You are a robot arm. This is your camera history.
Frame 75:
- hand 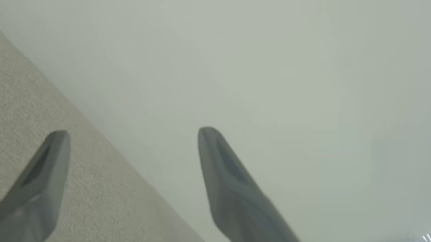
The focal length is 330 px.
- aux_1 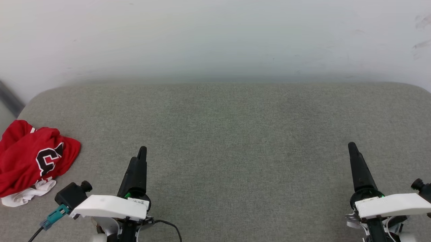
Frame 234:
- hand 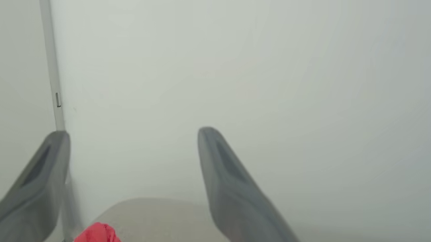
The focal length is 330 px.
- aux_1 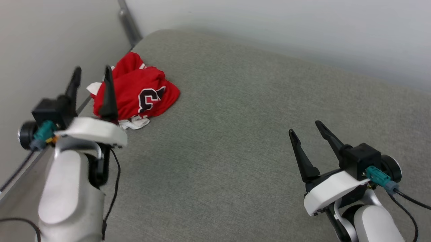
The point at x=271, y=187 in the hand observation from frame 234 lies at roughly 67 centimeters from the camera.
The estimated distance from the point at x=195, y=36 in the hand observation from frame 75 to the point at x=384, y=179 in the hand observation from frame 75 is 72 centimeters.
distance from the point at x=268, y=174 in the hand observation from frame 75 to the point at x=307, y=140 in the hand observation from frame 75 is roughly 13 centimeters
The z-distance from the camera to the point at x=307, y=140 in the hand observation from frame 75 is 84 centimeters.
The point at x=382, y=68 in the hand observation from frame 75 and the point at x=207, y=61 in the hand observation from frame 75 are 39 centimeters apart.
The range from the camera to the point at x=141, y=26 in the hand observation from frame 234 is 63 centimeters.
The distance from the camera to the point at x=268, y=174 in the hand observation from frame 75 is 87 centimeters.
